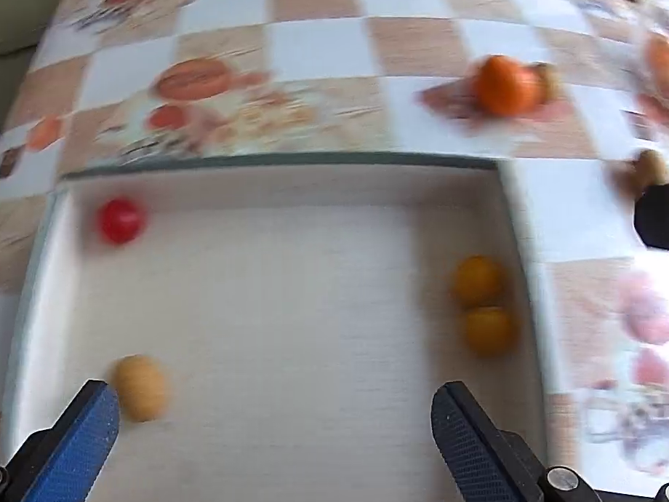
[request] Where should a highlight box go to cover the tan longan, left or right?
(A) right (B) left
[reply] B
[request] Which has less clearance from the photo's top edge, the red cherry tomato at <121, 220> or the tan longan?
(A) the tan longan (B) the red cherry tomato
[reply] B
